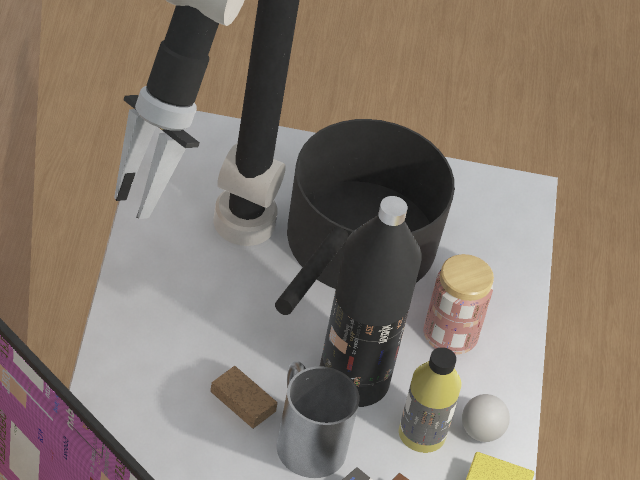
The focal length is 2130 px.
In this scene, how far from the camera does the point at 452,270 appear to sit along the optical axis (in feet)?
8.350

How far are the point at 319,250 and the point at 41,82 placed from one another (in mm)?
1462

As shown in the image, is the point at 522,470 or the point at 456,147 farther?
the point at 456,147

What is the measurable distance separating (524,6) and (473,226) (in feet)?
4.928

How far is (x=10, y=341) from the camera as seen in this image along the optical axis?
6.446 ft

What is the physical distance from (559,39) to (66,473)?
91.43 inches

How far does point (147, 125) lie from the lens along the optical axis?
2.173 metres

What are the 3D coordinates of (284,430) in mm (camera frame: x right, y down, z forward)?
(-41, 219, 2439)

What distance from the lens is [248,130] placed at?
255.7cm

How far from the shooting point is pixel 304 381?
2450 millimetres

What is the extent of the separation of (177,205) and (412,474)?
489 mm

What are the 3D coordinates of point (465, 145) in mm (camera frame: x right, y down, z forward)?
(267, -174, 3906)

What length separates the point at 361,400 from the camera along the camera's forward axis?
2.533 metres

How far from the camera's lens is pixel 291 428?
2419mm

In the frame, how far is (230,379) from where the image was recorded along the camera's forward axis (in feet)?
8.265

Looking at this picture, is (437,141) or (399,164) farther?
(437,141)

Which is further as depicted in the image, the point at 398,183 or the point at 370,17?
the point at 370,17
